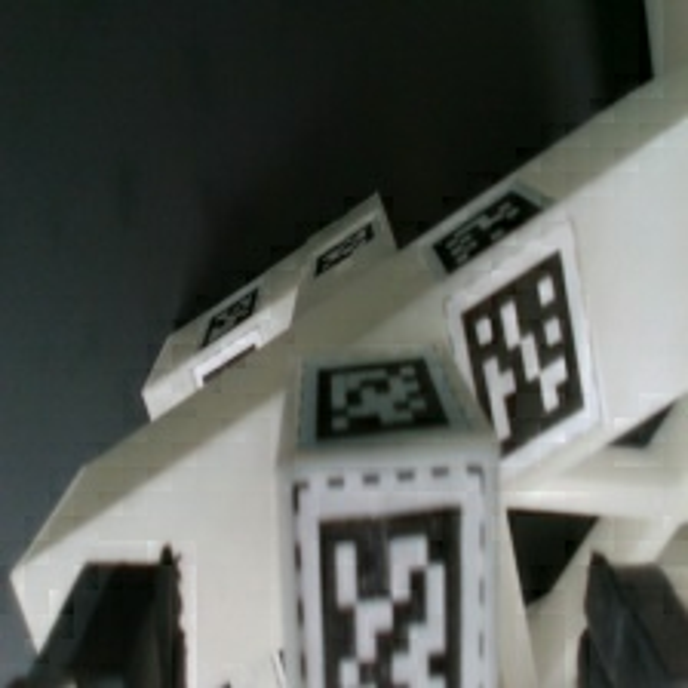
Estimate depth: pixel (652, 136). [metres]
0.099 m

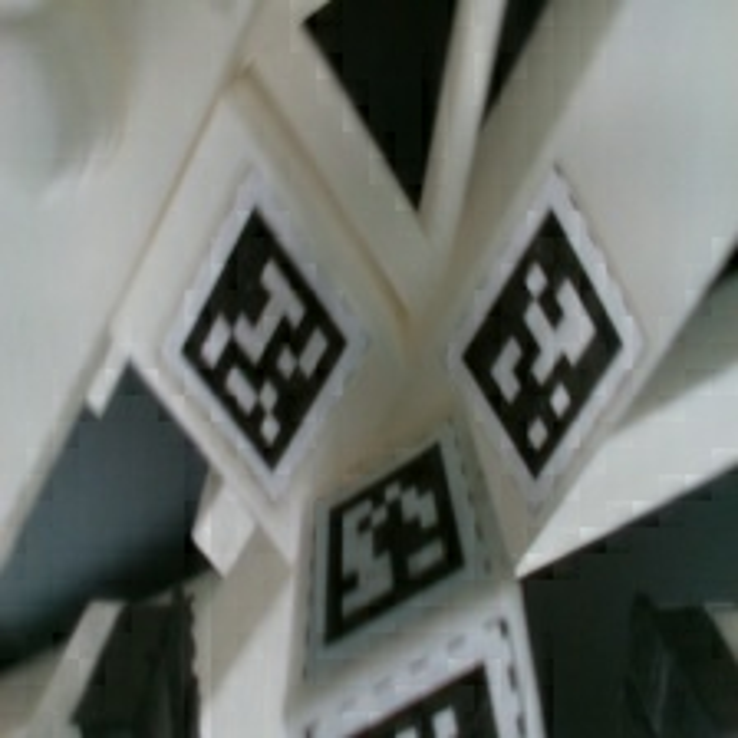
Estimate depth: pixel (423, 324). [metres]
0.097 m

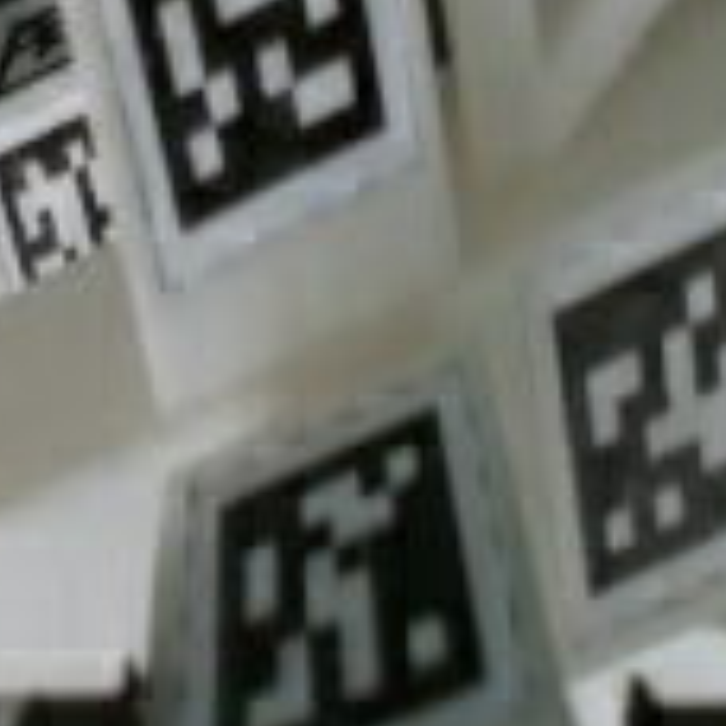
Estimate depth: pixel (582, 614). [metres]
0.107 m

